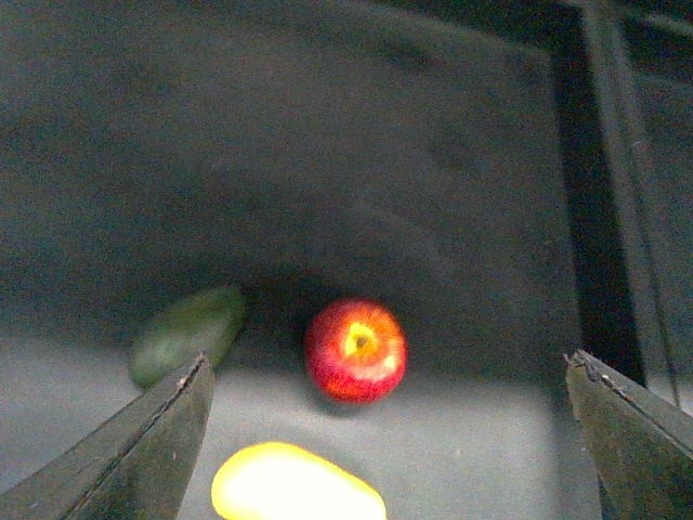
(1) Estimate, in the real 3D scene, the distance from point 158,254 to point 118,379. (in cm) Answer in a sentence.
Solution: It's about 11.5 cm.
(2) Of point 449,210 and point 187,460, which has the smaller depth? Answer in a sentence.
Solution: Point 187,460 is nearer.
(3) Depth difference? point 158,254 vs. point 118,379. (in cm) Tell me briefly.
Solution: 5.5 cm.
